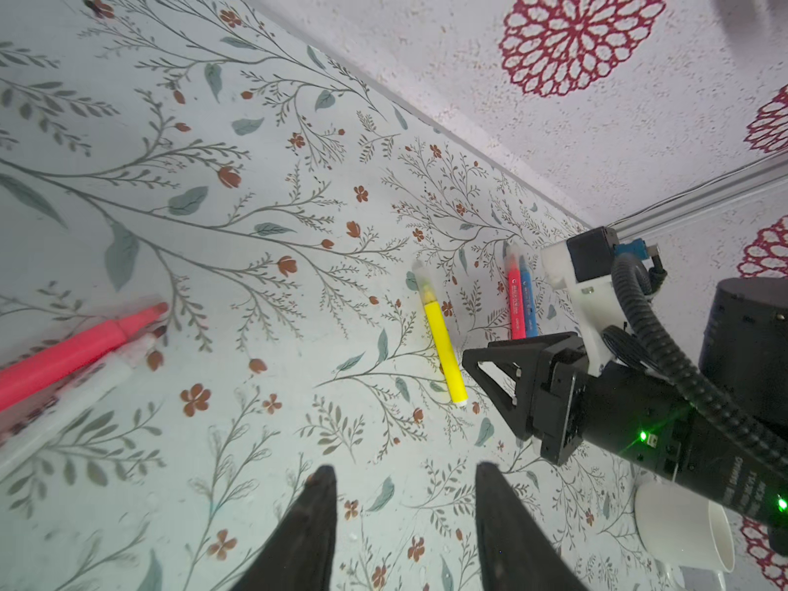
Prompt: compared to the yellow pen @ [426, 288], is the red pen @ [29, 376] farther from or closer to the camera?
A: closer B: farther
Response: A

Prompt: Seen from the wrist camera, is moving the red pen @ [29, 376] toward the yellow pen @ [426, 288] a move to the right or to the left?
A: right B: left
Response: A

